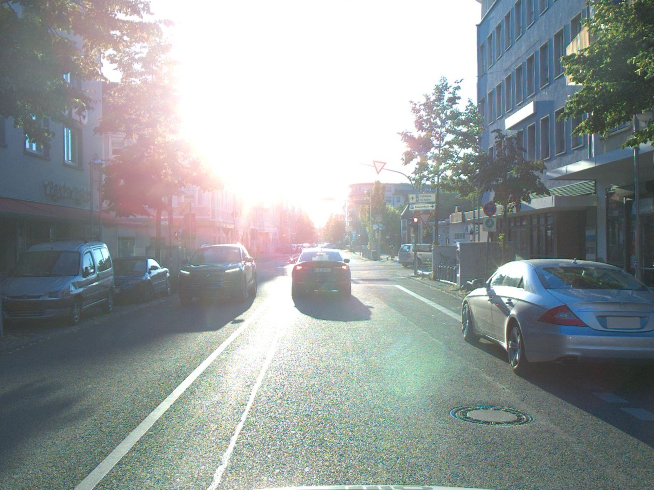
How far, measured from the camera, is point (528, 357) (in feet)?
26.3

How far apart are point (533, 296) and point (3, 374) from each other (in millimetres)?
6784

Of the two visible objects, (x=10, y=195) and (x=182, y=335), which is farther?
(x=10, y=195)

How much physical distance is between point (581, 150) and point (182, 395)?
2174 cm

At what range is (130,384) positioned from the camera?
7.40m

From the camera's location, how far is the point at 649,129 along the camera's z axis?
31.6ft

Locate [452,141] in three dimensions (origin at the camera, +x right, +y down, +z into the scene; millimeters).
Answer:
(5770, -4562, 30180)

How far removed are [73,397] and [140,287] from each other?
1319cm

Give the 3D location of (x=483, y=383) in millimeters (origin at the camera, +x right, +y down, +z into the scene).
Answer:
(1812, 1525, 7596)

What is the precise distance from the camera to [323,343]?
1046cm

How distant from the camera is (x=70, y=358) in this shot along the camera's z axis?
9729 mm

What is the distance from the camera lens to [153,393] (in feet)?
22.8

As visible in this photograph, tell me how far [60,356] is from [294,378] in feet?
13.9

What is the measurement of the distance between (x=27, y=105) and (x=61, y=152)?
632 inches

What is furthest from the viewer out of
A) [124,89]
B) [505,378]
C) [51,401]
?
[124,89]

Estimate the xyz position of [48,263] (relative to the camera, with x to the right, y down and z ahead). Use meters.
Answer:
(-6.59, 0.41, 15.79)

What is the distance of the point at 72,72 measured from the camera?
1055cm

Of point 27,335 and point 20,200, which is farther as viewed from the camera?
point 20,200

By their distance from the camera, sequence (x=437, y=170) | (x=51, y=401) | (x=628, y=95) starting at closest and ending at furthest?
(x=51, y=401) → (x=628, y=95) → (x=437, y=170)

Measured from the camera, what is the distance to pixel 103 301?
16.2 m

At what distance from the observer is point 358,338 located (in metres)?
11.1

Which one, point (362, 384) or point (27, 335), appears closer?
point (362, 384)

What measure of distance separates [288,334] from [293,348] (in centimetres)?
167
